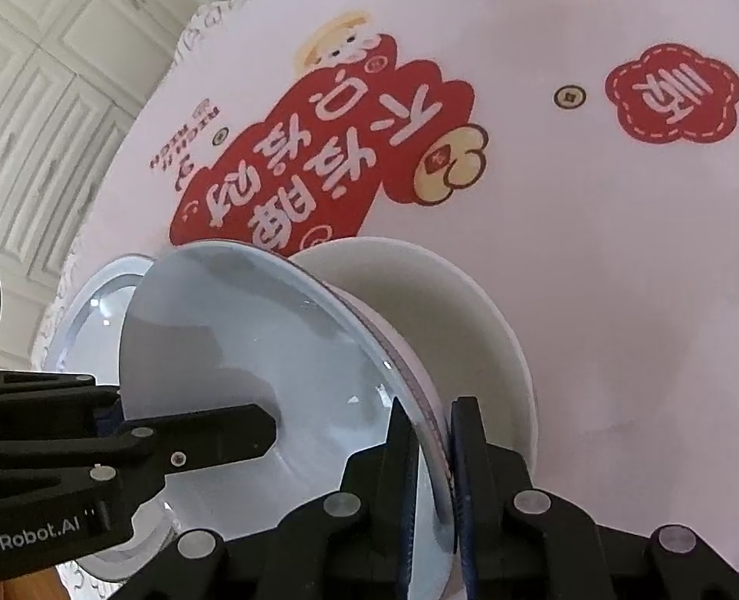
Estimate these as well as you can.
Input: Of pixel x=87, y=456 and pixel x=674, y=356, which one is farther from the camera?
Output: pixel x=674, y=356
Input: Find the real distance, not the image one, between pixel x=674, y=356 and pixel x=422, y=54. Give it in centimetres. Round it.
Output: 21 cm
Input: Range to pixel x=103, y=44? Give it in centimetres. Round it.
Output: 135 cm
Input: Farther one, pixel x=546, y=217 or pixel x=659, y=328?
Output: pixel x=546, y=217
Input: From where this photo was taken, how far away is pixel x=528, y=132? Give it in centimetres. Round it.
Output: 20 cm
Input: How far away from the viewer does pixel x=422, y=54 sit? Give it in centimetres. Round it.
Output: 25 cm
